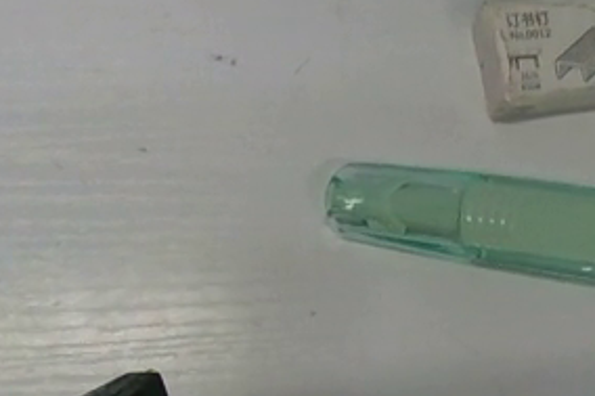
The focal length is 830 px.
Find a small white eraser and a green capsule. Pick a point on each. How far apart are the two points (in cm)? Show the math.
Small white eraser: at (575, 53), depth ≈ 23.4 cm
Green capsule: at (472, 221), depth ≈ 22.6 cm
Offset in the image plane ≈ 5.7 cm
Depth offset = 23.4 - 22.6 = 0.8 cm
Distance = sqrt(offset in the image plane^2 + depth offset^2) = sqrt(5.7^2 + 0.8^2) = 5.8 cm
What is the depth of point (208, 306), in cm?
22.1
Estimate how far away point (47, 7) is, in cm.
22.1
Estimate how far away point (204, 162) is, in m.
0.225
